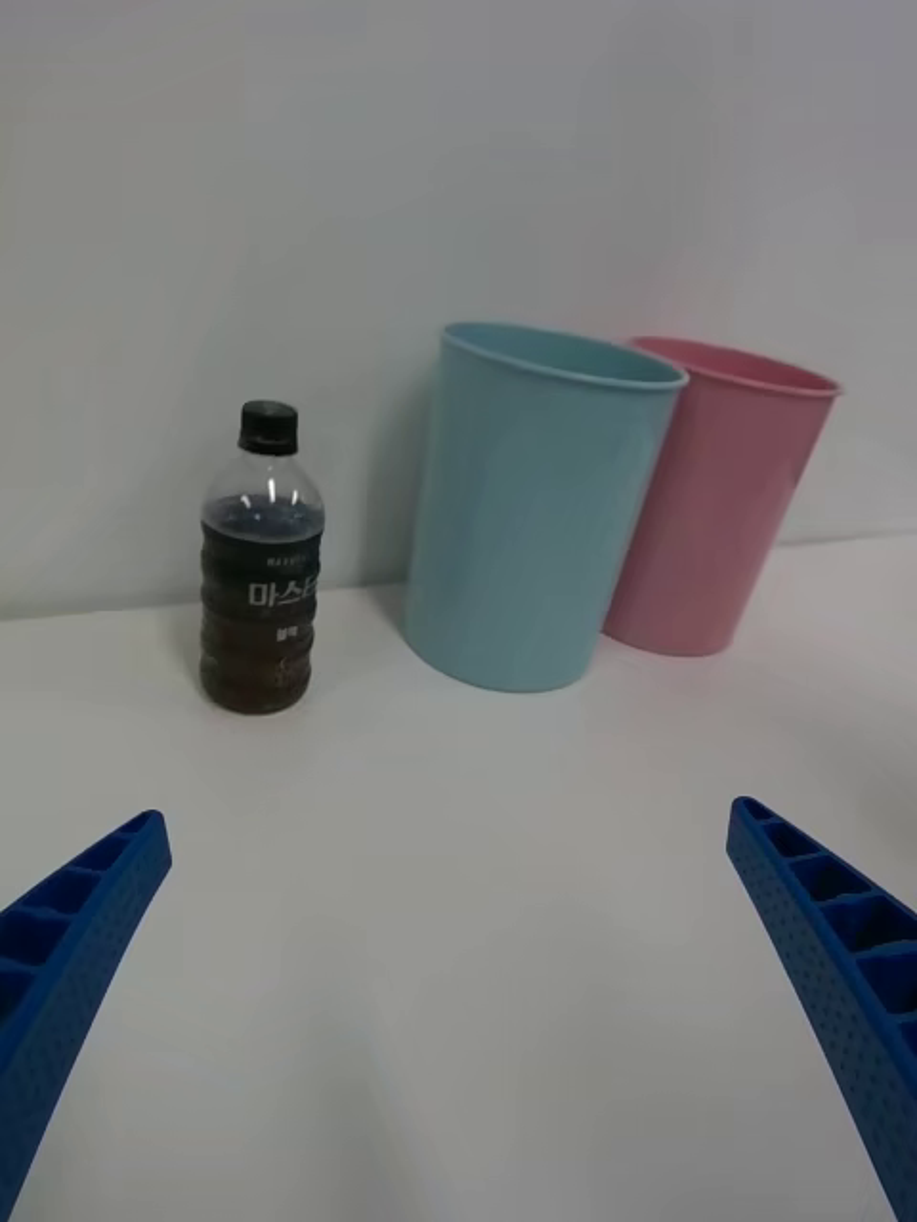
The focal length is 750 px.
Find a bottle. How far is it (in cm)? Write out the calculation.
Position in the image: (258, 560)
Edges: (259, 715), (264, 402)
Apparent size = sqrt((264 - 259)^2 + (715 - 402)^2) = 313 px
True size: about 18.6 cm
Distance from the camera = focal length * true size / apparent size = 750 * 18.6 / 313 = 44.6 cm
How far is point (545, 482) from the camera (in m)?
0.450
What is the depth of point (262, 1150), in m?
0.245
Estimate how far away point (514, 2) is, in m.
0.464
